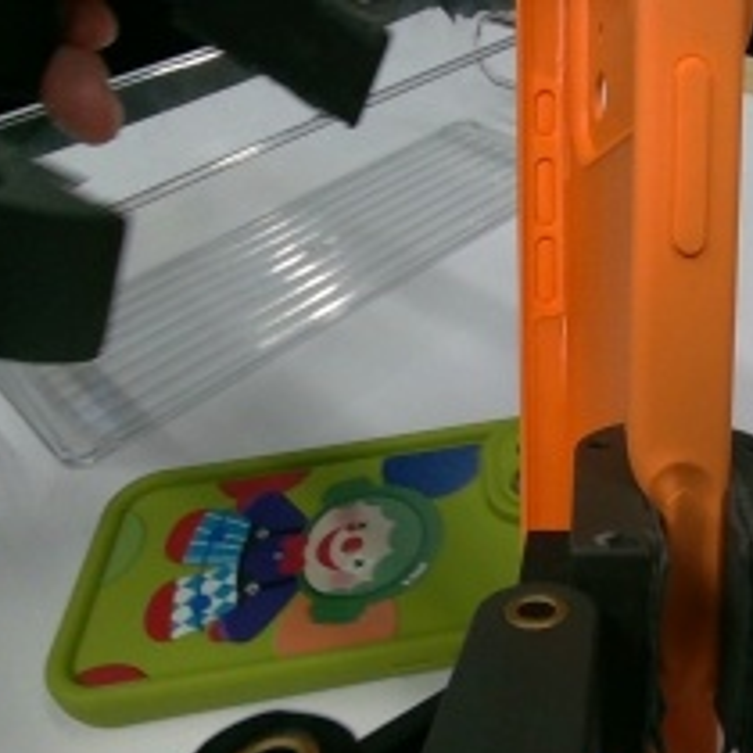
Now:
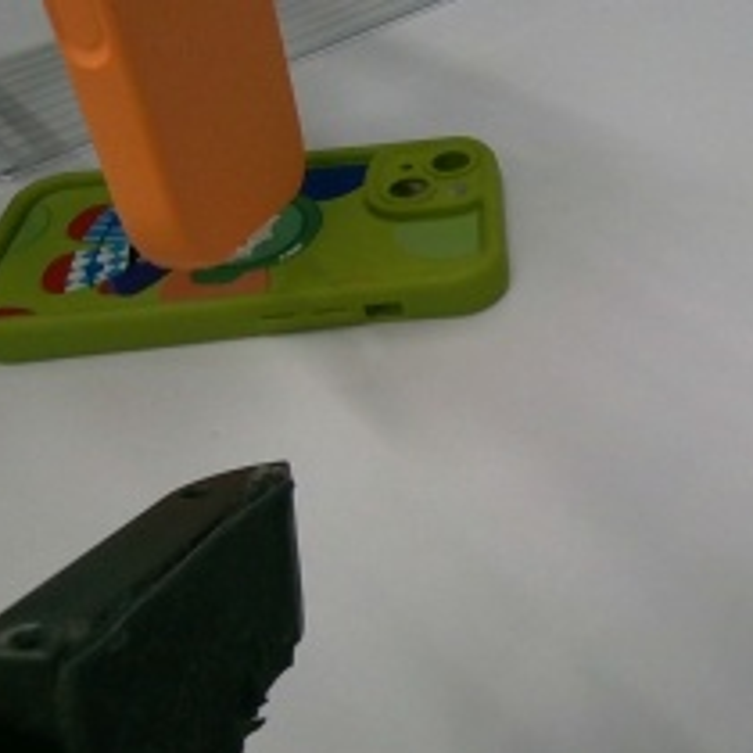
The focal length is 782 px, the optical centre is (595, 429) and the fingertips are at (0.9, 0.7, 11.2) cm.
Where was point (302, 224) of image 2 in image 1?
[422, 533]
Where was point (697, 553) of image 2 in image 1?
out of view
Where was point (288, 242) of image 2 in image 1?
[410, 560]
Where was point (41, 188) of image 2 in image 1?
[131, 493]
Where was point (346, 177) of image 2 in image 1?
[456, 464]
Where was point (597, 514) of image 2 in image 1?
out of view
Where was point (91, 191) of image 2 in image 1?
[186, 492]
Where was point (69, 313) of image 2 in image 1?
[181, 676]
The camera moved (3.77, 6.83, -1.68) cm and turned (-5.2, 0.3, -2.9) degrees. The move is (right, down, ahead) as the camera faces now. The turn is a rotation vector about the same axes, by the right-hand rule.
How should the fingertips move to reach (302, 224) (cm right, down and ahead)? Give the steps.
Same point in image 1: (422, 533)
Lens distortion: small
Corrected for the turn = (422, 533) rotated by (5.2, -0.3, 2.9) degrees = (416, 453)
Parallax in y = 453 − 224 = 229 px
Pixels from centre = 453 − 429 = 24 px
Depth = (focal length × move down − pixels from centre × move ahead) ÷ parallax = (782 × 6.83 − 24 × (-1.68)) ÷ 229 = (5341.06 − (-40.32)) ÷ 229 = 5381.38 ÷ 229 = 23.5 cm
Right of the camera = (x − centre x) × depth ÷ focal length = (302 − 595) × 23.5 ÷ 782 = -8.8 cm
Down from the camera = (y − centre y) × depth ÷ focal length = (224 − 429) × 23.5 ÷ 782 = -6.2 cm
Offset = (right, down, depth) − fingertips = (-8.8, -6.2, 23.5) − (0.9, 0.7, 11.2) = (-9.7, -6.9, 12.3) cm
Would closing now pinch that exact spot? no
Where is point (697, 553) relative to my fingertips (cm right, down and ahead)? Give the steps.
Same point in image 1: out of view, so can't triangulate
Depth by eye ≈ 17.1 cm
Right of the camera = (x − centre x) × depth ÷ focal length = (697 − 595) × 17.1 ÷ 782 = 2.2 cm
Down from the camera = (y − centre y) × depth ÷ focal length = (553 − 429) × 17.1 ÷ 782 = 2.7 cm
Offset = (right, down, depth) − fingertips = (2.2, 2.7, 17.1) − (0.9, 0.7, 11.2) = (1.3, 2.0, 5.9) cm
Would closing now pinch that exact spot? no
